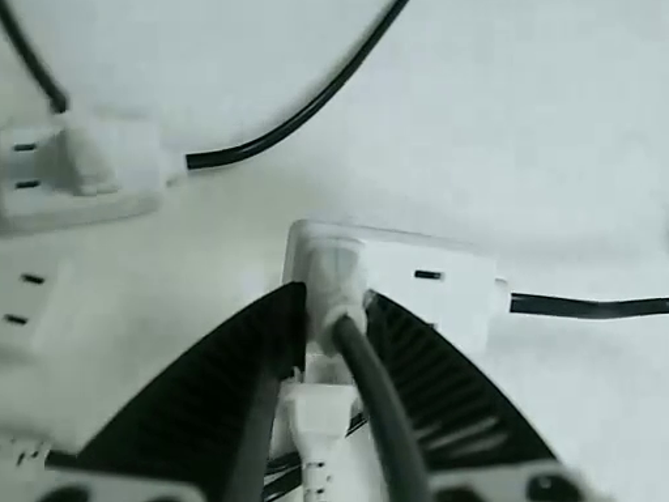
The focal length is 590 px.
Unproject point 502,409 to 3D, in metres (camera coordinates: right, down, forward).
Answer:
(0.027, 0.026, 0.095)

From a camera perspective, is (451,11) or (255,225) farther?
(451,11)

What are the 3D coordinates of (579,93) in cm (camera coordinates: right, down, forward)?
(11.0, -7.1, 25.8)

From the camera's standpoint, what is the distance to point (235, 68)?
0.228 metres

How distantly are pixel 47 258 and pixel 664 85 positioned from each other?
271mm

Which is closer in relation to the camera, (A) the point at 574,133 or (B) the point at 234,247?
(B) the point at 234,247

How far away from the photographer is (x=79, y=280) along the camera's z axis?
201mm

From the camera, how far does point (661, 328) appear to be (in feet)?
0.792

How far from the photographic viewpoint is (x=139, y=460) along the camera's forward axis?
8.3cm

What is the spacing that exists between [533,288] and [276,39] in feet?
0.470

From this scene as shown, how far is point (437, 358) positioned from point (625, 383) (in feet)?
0.522

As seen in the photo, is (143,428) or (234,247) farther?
(234,247)

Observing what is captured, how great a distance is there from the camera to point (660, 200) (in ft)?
0.837

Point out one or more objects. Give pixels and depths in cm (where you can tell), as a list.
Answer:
- white two-prong plug [332,273]
- seated white plug [101,152]: 17.6 cm
- white rectangular outlet block [433,286]

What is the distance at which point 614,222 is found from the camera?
0.813 feet

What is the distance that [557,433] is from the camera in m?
0.223

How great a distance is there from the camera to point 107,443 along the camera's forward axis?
3.41 inches

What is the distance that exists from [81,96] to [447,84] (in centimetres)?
14.3
